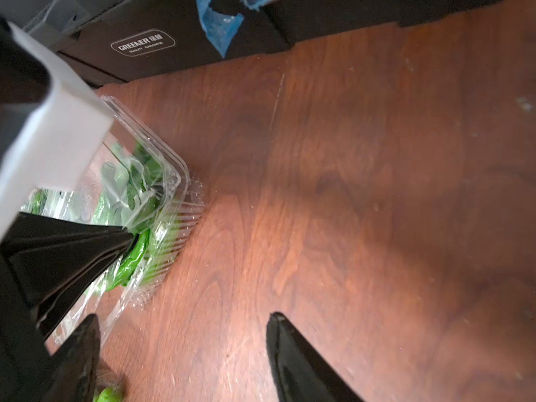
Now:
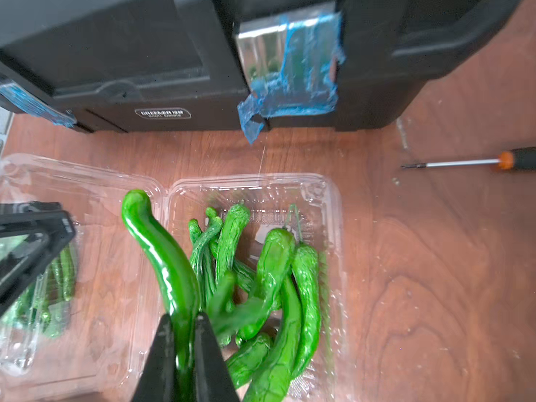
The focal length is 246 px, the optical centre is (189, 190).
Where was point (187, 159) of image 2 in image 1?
[187, 106]
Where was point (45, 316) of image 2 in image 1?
hidden
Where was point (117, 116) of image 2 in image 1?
[97, 57]
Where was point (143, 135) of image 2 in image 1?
[143, 82]
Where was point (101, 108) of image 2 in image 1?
[74, 48]
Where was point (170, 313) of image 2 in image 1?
moved
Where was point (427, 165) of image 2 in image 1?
out of view
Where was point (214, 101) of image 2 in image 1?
out of view
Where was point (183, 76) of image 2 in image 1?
out of view
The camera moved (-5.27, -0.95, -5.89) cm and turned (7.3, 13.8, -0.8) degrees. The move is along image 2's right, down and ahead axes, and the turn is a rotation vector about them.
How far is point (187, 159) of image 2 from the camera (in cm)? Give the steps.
In image 1: (187, 106)
Lens distortion: small, but non-square pixels can throw off triangulation
Depth by eye ≈ 28.0 cm
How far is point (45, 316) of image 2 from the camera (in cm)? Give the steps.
In image 1: hidden, so can't triangulate
Depth by eye ≈ 31.9 cm
